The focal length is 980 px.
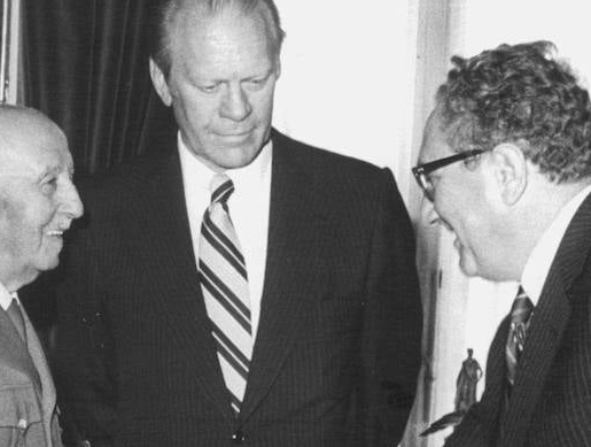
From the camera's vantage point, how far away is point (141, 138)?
11.6ft

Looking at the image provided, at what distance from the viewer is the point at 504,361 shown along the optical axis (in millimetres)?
2000

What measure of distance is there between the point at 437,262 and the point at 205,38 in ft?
6.37

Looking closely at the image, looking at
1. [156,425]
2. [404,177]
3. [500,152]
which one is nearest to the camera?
[500,152]

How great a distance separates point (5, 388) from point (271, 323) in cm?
82

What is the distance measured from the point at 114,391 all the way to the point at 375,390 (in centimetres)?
72

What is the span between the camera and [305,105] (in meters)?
4.08

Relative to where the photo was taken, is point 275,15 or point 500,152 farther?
point 275,15

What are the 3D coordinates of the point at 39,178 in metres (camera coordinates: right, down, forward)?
(-0.51, -0.09, 1.95)

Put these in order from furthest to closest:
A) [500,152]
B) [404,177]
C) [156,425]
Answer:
1. [404,177]
2. [156,425]
3. [500,152]

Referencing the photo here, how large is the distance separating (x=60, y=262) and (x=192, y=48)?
68 centimetres

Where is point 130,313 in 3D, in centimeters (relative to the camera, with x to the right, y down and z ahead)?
(-43, 23, 249)

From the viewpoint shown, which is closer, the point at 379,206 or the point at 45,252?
the point at 45,252

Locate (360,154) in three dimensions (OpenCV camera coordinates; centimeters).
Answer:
(27, -29, 410)

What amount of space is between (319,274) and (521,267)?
0.74m

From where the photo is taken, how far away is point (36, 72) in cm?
357

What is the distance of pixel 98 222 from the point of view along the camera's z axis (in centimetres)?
258

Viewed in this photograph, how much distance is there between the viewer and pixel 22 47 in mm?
3599

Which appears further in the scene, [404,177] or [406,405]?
[404,177]

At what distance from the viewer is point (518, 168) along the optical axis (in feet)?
6.07

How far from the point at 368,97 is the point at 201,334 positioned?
6.29 ft

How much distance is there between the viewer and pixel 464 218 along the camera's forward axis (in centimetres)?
192

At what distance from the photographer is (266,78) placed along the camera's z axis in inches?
99.1
